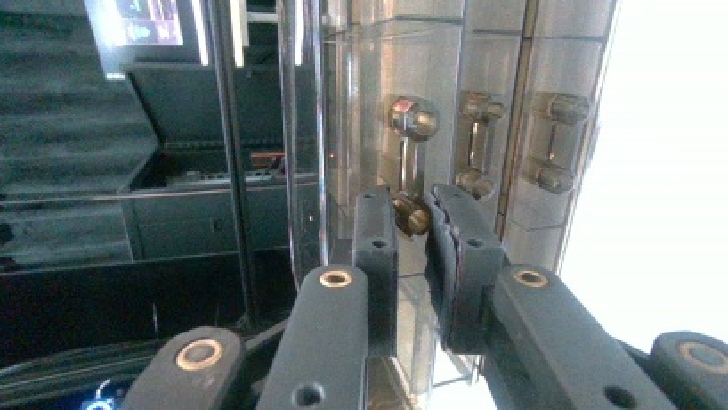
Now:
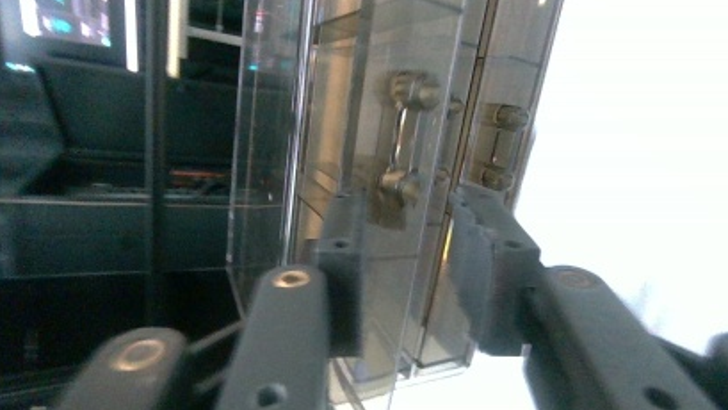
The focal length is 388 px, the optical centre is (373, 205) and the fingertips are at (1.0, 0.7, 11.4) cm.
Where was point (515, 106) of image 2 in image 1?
[572, 95]
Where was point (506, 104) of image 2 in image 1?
[561, 92]
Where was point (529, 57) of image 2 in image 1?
[590, 32]
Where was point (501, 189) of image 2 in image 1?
[561, 192]
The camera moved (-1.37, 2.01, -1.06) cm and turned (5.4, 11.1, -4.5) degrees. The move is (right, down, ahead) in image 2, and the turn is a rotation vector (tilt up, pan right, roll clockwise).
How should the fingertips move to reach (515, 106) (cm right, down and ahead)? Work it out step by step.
In image 1: (572, 95)
Lens distortion: small
With the camera's turn undone = (572, 95) rotated by (-5.4, -11.1, 4.5) degrees = (488, 152)
Parallax in y = 152 − 106 = 46 px
Pixels from centre = 152 − 205 = -53 px
Depth = (focal length × move down − pixels from centre × move ahead) ÷ parallax = (388 × 2.01 − (-53) × (-1.06)) ÷ 46 = (779.88 − 56.18) ÷ 46 = 723.7 ÷ 46 = 15.7 cm
Right of the camera = (x − centre x) × depth ÷ focal length = (515 − 373) × 15.7 ÷ 388 = 5.7 cm
Down from the camera = (y − centre y) × depth ÷ focal length = (106 − 205) × 15.7 ÷ 388 = -4.0 cm
Offset = (right, down, depth) − fingertips = (5.7, -4.0, 15.7) − (1.0, 0.7, 11.4) = (4.7, -4.7, 4.3) cm
If I closed now, would that point be between the fingertips? no
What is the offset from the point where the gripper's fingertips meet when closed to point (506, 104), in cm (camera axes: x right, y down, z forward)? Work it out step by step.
In image 1: (561, 92)
Lens distortion: small
With the camera's turn undone = (561, 92) rotated by (-5.4, -11.1, 4.5) degrees = (478, 148)
Parallax in y = 148 − 104 = 44 px
Pixels from centre = 148 − 205 = -57 px
Depth = (focal length × move down − pixels from centre × move ahead) ÷ parallax = (388 × 2.01 − (-57) × (-1.06)) ÷ 44 = (779.88 − 60.42) ÷ 44 = 719.46 ÷ 44 = 16.4 cm
Right of the camera = (x − centre x) × depth ÷ focal length = (506 − 373) × 16.4 ÷ 388 = 5.6 cm
Down from the camera = (y − centre y) × depth ÷ focal length = (104 − 205) × 16.4 ÷ 388 = -4.3 cm
Offset = (right, down, depth) − fingertips = (5.6, -4.3, 16.4) − (1.0, 0.7, 11.4) = (4.6, -5.0, 5.0) cm
If I closed now, would that point be between the fingertips? no
